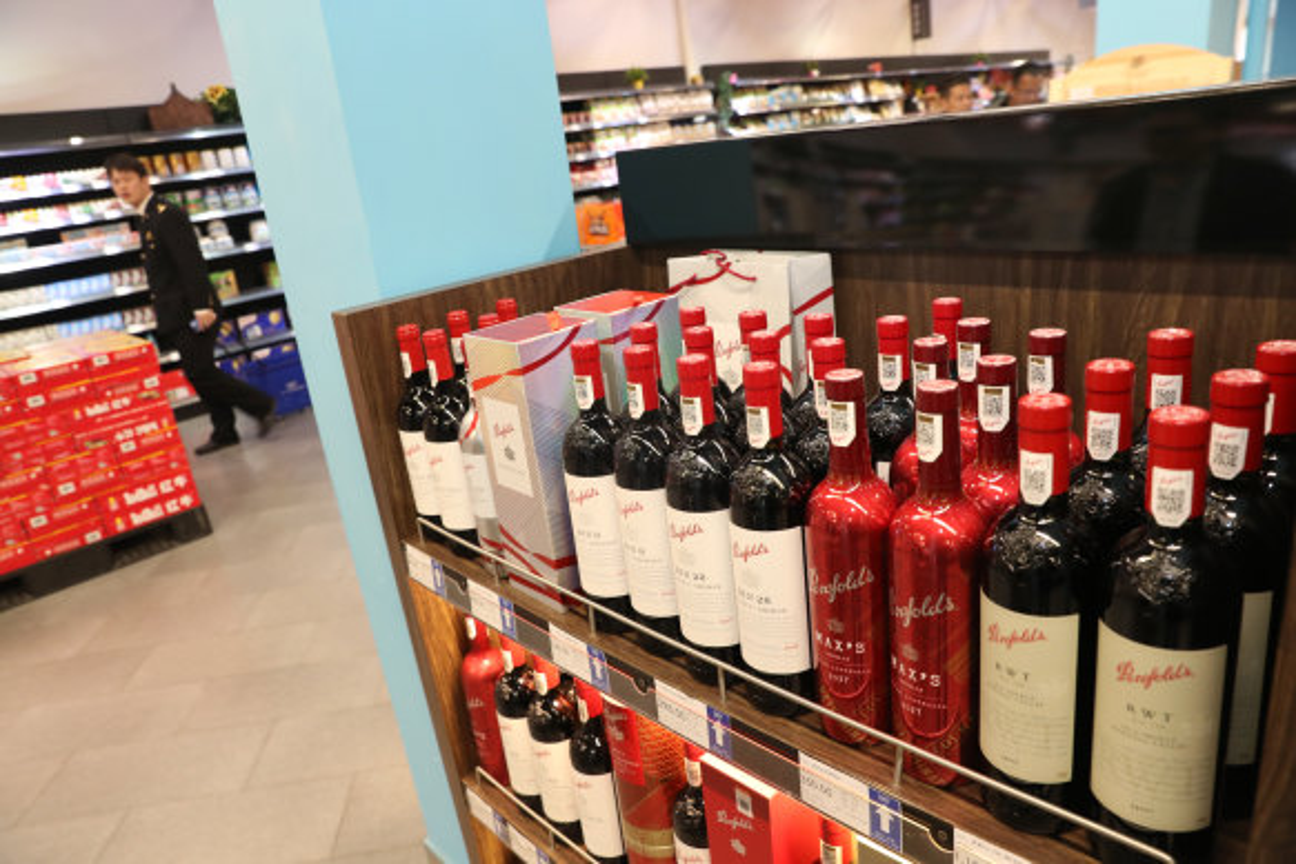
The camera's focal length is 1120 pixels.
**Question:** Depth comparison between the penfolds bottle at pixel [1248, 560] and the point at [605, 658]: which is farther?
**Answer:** the point at [605, 658]

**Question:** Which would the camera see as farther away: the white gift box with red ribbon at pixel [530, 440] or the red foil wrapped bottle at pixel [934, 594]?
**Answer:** the white gift box with red ribbon

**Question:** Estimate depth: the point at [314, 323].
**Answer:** 1.8 metres

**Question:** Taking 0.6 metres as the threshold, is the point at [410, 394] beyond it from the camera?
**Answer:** yes

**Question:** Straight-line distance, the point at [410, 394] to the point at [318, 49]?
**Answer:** 0.5 metres

